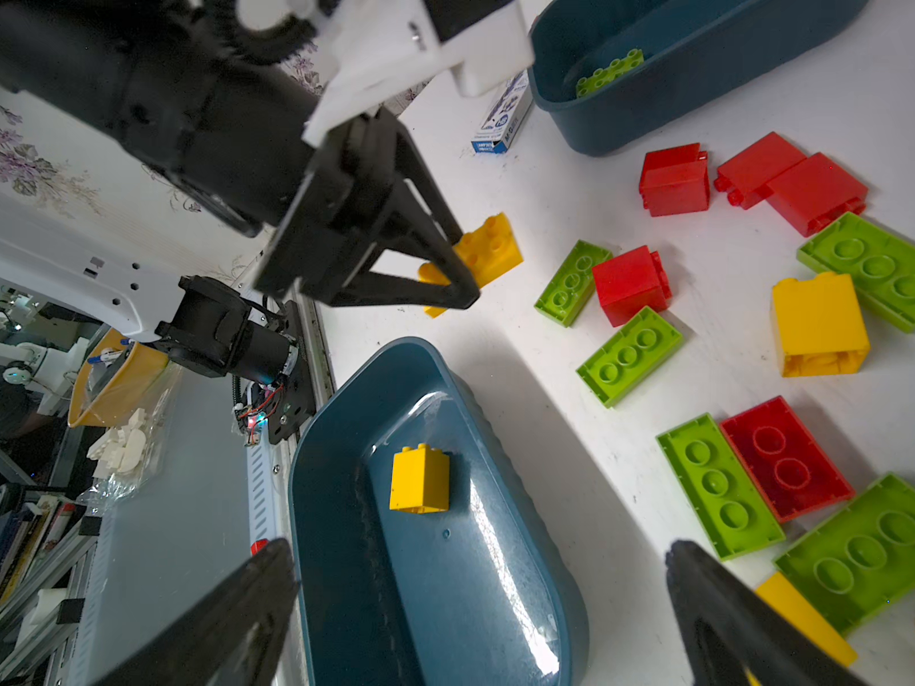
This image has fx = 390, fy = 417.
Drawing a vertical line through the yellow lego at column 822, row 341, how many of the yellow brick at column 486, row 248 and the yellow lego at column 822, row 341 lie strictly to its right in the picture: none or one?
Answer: none
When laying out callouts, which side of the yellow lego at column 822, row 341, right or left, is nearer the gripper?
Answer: left
